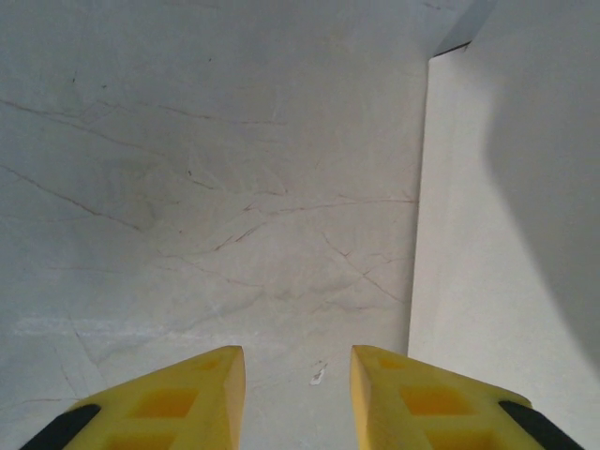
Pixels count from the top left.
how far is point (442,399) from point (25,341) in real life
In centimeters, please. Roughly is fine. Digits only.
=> 13
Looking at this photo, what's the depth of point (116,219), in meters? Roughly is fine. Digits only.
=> 0.12
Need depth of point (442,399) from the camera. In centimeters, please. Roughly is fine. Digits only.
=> 7
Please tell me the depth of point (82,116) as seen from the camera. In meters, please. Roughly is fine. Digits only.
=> 0.11
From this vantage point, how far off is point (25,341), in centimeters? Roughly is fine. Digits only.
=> 12
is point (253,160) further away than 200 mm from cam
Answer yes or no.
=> no
